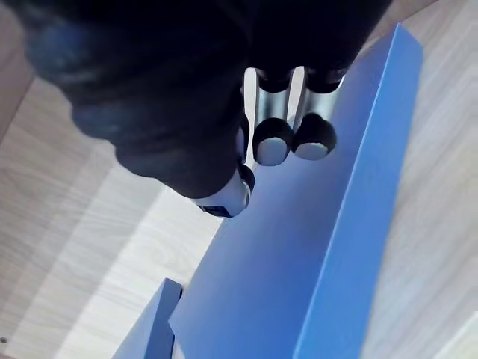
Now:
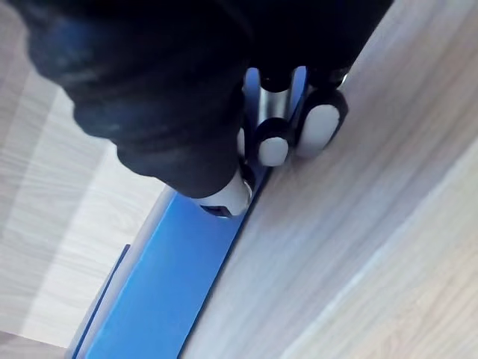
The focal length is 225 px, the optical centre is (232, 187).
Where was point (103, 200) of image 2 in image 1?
[150, 236]
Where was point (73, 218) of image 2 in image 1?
[121, 251]
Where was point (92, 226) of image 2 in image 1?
[136, 260]
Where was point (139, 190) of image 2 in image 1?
[183, 227]
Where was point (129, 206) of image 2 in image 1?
[172, 242]
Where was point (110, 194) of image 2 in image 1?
[157, 231]
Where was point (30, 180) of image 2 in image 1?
[90, 216]
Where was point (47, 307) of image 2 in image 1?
[80, 341]
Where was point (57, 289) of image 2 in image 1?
[93, 321]
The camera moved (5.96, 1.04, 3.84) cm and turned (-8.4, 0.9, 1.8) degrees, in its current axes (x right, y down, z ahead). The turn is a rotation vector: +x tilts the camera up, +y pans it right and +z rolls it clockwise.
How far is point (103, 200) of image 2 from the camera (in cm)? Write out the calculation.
Same point in image 1: (150, 236)
Lens distortion: small
Without the rotation = (150, 236) rotated by (8.4, -0.9, -1.8) degrees = (149, 205)
Shift in x = 149 - 103 = 46 px
Pixels from centre = 149 - 232 = -83 px
Depth = (focal length * move right - pixels from centre * move ahead) / shift = (225 * 5.96 - (-83) * 3.84) / 46 = (1341 - (-318.72)) / 46 = 1659.72 / 46 = 36.1 cm
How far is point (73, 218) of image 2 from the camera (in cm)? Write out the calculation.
Same point in image 1: (121, 251)
Lens distortion: small
Without the rotation = (121, 251) rotated by (8.4, -0.9, -1.8) degrees = (122, 220)
Shift in x = 122 - 73 = 49 px
Pixels from centre = 122 - 232 = -110 px
Depth = (focal length * move right - pixels from centre * move ahead) / shift = (225 * 5.96 - (-110) * 3.84) / 49 = (1341 - (-422.4)) / 49 = 1763.4 / 49 = 36.0 cm
